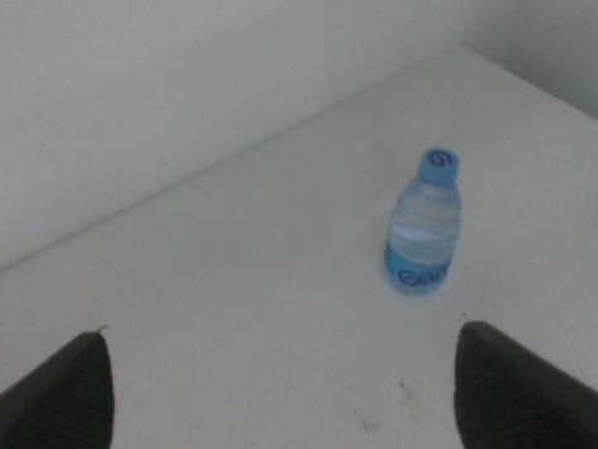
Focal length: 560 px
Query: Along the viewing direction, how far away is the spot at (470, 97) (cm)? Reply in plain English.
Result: Measured from the camera, the spot at (470, 97) is 80.5 cm away.
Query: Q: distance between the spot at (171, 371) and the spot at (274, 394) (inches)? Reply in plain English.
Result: The vector from the spot at (171, 371) to the spot at (274, 394) has a length of 4.0 in.
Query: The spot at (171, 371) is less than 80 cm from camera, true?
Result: Yes
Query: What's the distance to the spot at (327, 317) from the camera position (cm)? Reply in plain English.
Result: Relative to the camera, the spot at (327, 317) sits at a depth of 56.9 cm.
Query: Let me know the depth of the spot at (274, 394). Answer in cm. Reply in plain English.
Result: Looking through the camera, the spot at (274, 394) is about 51.4 cm away.
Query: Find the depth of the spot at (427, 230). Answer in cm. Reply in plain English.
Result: Relative to the camera, the spot at (427, 230) sits at a depth of 50.3 cm.
